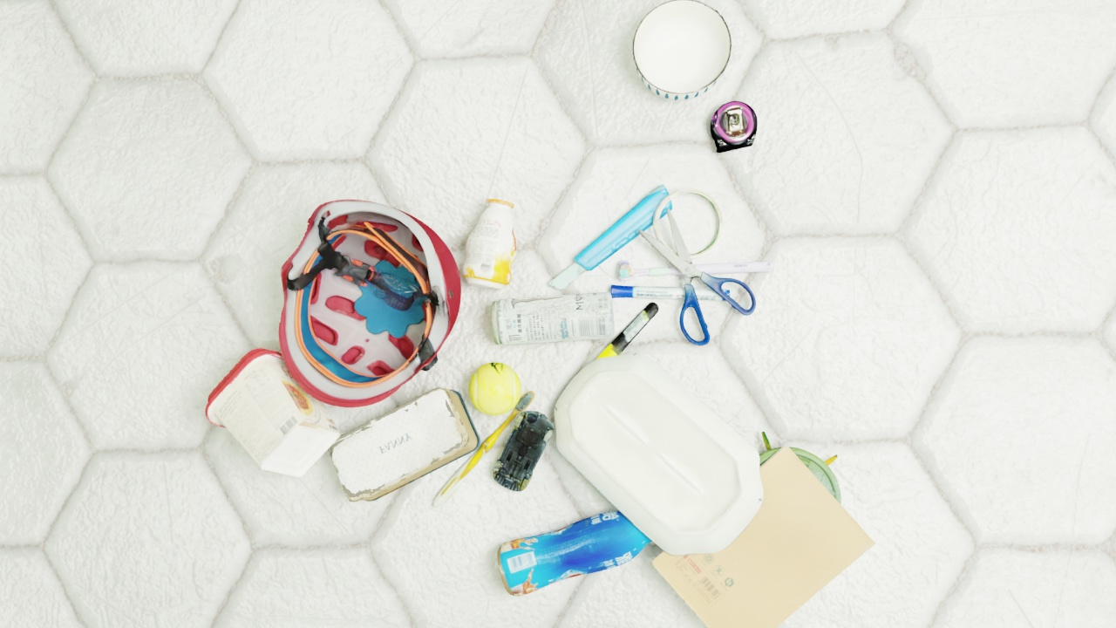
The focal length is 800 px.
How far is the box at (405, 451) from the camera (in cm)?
98.3
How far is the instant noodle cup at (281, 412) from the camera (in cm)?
96.3
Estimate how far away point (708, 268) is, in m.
0.974
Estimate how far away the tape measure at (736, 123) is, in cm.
97.8
